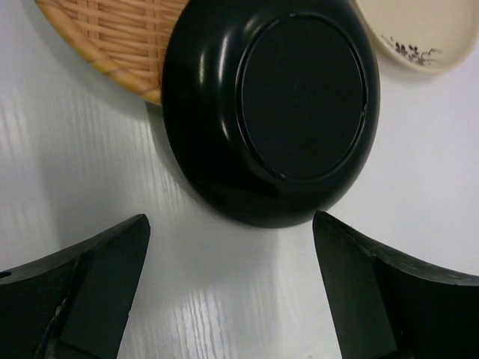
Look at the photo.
[request] With pixel columns counted from the left edge, is the centre column minus the small cream plate at pixel (x=419, y=30)'s column negative or positive?
[a] positive
[b] negative
[reply] [b] negative
[request] If the camera had to dodge the small cream plate at pixel (x=419, y=30), which way should it dodge, left or right?
[a] right
[b] left
[reply] [b] left
